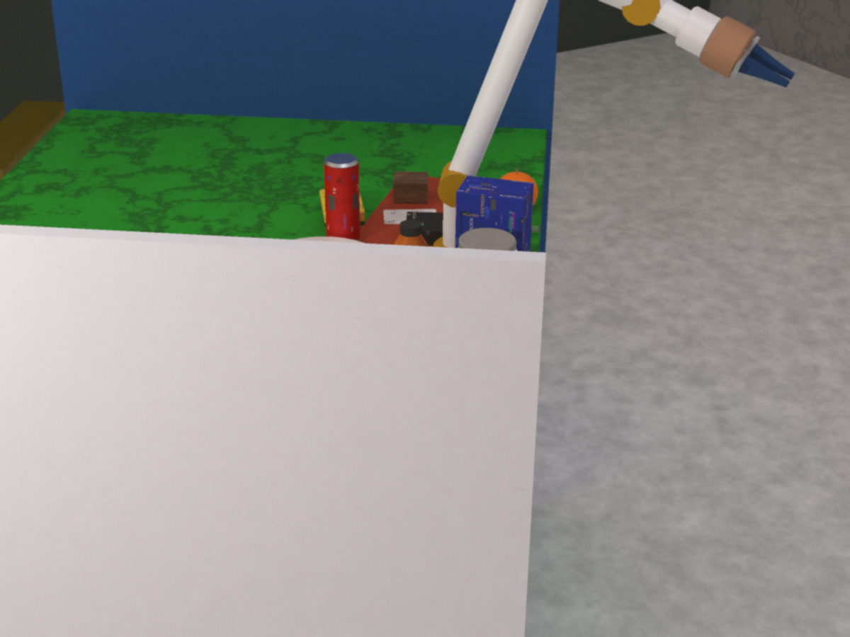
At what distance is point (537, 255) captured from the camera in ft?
4.135

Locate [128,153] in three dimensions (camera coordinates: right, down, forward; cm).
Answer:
(-53.3, -29.6, 236.7)

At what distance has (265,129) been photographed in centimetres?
248.1

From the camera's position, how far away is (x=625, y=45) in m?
5.952

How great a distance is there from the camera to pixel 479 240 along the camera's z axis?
5.758 feet

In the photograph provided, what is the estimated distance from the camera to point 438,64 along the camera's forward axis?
245.0 centimetres

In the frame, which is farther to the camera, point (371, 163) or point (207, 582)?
point (371, 163)

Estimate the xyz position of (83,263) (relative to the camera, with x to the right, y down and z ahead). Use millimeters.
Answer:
(-338, -54, 1301)

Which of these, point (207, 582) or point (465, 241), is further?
point (465, 241)

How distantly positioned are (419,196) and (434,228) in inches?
5.96

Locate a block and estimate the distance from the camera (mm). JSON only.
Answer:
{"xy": [410, 187], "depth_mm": 2164}

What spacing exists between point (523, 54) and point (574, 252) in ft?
7.550

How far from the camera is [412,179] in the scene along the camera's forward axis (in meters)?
2.170

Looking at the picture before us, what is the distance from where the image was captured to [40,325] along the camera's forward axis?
134.2cm

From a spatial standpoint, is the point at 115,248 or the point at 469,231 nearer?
the point at 115,248

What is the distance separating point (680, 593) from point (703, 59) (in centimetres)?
128.6

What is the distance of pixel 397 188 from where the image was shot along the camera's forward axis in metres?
2.166

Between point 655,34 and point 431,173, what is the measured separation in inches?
160.88
